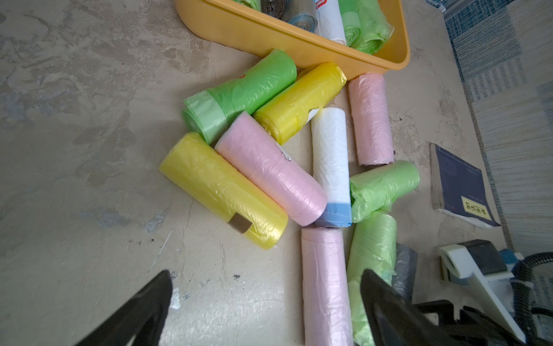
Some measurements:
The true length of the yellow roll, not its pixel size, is 4.9 inches.
